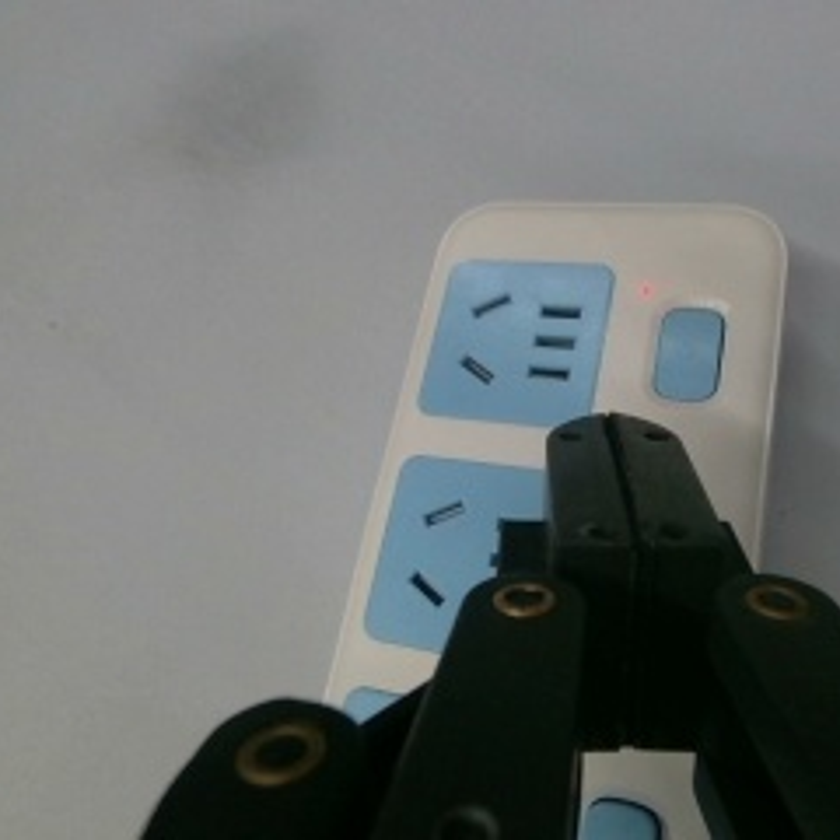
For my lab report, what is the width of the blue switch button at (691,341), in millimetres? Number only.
10

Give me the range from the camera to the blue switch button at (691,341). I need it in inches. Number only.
5.4

